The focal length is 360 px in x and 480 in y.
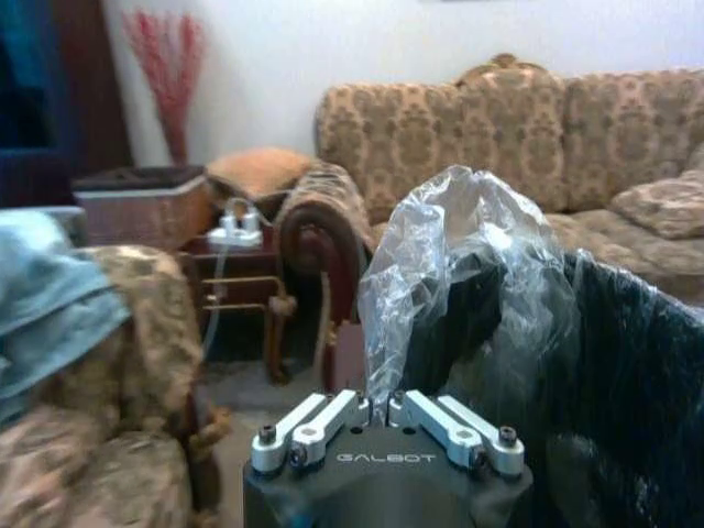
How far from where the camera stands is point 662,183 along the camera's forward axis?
1.73m

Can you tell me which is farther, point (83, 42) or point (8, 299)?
point (83, 42)

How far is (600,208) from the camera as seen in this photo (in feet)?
6.13

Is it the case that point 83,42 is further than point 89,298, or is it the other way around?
point 83,42

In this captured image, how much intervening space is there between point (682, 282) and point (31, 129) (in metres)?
2.86

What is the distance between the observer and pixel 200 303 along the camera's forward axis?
40.54 inches

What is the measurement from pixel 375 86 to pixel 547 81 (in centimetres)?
89.1

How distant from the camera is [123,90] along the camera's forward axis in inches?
79.06

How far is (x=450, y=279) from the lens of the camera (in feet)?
0.67

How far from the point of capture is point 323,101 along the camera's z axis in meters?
1.83

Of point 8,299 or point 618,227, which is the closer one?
point 8,299

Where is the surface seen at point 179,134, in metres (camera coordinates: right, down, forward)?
(-0.953, -0.537, 1.917)

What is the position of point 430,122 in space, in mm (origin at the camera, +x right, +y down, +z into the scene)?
(382, -559, 1834)

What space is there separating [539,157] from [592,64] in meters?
0.65

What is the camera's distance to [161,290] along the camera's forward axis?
2.779 ft

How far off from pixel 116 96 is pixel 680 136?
9.875 ft

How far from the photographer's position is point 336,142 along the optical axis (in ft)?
6.00
